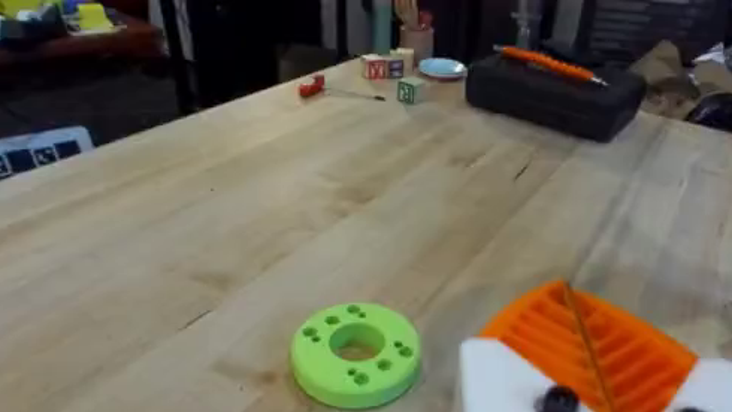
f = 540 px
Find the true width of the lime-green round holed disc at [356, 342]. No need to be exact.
Maybe 9cm.

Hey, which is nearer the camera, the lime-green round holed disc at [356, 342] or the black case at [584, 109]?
The lime-green round holed disc, it seems.

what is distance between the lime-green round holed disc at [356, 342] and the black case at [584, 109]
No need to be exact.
About 51cm apart.

